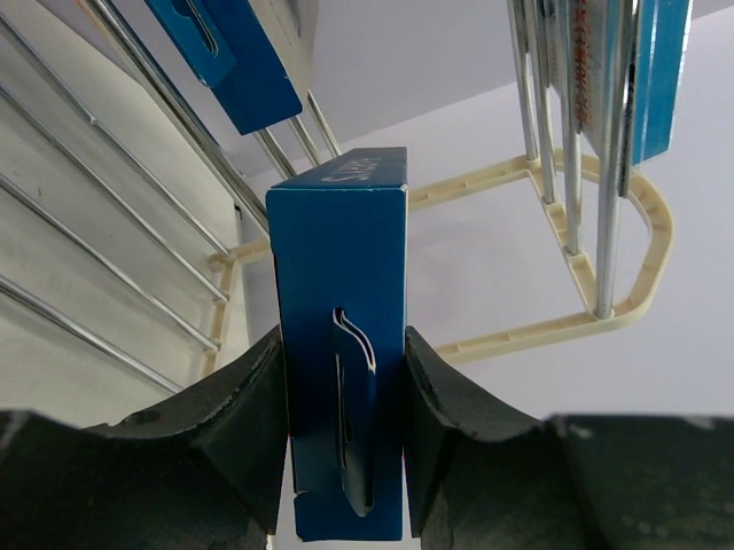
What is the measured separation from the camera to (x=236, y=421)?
7.7 centimetres

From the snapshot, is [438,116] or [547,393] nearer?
[547,393]

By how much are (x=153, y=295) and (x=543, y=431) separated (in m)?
0.407

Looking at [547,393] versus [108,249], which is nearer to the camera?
[108,249]

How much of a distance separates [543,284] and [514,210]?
0.094 m

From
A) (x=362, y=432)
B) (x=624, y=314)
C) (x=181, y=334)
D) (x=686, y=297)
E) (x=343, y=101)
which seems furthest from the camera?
(x=343, y=101)

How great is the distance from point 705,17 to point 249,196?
23.48 inches

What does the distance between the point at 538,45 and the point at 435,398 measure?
10.86 inches

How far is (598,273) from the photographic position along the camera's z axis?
268mm

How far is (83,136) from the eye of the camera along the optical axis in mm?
367

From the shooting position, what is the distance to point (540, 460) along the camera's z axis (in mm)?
36

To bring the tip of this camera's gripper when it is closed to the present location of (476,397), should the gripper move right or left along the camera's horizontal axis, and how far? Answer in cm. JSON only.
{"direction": "right", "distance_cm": 2.6}

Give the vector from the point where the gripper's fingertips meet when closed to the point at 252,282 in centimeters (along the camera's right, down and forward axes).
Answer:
(-14.6, -1.4, 46.2)

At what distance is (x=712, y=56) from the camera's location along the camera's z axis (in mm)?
501

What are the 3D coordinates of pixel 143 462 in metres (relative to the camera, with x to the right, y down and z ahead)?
(-0.023, 0.019, 0.046)

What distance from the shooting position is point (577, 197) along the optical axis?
292 mm

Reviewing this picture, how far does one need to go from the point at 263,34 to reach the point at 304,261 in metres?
0.117

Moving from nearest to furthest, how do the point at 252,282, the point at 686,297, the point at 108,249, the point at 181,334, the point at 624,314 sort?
the point at 624,314, the point at 108,249, the point at 181,334, the point at 686,297, the point at 252,282

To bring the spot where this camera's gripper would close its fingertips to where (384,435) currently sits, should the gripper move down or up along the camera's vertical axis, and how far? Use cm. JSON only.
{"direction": "down", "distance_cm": 2.5}

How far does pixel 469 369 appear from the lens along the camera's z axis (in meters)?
0.508

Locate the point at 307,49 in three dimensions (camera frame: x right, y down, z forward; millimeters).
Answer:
(-29, -119, 232)

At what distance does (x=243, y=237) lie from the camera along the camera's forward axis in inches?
24.58

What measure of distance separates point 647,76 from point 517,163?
0.246 meters

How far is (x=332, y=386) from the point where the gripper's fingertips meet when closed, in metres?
0.033

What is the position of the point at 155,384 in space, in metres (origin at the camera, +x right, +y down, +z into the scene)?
(-0.176, 0.088, 0.376)

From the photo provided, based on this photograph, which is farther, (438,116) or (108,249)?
(438,116)

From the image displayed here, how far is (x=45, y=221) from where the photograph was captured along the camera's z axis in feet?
1.034
